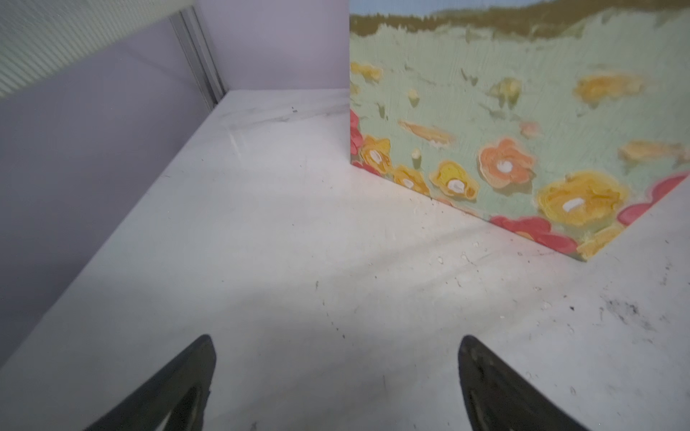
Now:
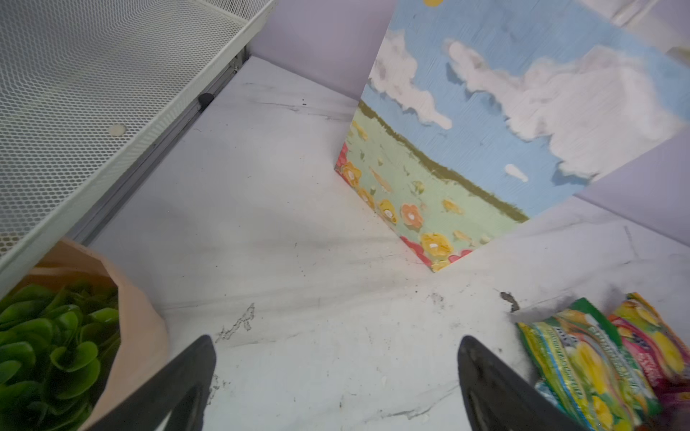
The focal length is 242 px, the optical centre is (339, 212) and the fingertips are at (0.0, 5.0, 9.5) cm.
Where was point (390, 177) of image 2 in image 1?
[440, 115]
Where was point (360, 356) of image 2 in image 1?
out of view
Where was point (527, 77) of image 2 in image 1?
out of view
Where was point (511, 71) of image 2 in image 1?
out of view
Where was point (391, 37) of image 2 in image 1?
out of view
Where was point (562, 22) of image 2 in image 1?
out of view
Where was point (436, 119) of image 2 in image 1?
out of view
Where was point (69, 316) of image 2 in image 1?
out of view
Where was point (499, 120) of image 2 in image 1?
out of view
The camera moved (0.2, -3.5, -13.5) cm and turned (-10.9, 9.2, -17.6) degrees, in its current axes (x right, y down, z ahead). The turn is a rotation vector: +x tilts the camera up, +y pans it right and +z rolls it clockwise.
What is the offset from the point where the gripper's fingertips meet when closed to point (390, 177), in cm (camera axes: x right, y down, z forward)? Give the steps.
Match in image 1: (440, 115)
Lens distortion: small
Corrected for the turn = (440, 115) rotated by (10.9, -9.2, 17.6) degrees = (435, 97)
Shift in y = 97 - 177 = -80 px
Pixels from centre = 97 - 212 = -115 px
Depth = (focal length * move down - pixels from centre * move ahead) / shift = (242 * (-3.5) - (-115) * (-13.5)) / (-80) = (-847 - 1552.5) / (-80) = -2399.5 / (-80) = 30.0 cm
Right of the camera ≈ 6.3 cm
Down from the camera ≈ -4.0 cm
From the fingertips = (right, down, depth) - fingertips = (6.3, -4.0, 30.0) - (0.0, 5.0, 9.5) = (6.3, -9.0, 20.5) cm
Between the fingers? no
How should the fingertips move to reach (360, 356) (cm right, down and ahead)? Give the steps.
Match in image 1: out of view, so can't triangulate
Depth ≈ 27.6 cm
Right of the camera ≈ 2.4 cm
Down from the camera ≈ 15.4 cm
From the fingertips = (right, down, depth) - fingertips = (2.4, 15.4, 27.6) - (0.0, 5.0, 9.5) = (2.4, 10.4, 18.1) cm
Between the fingers? no
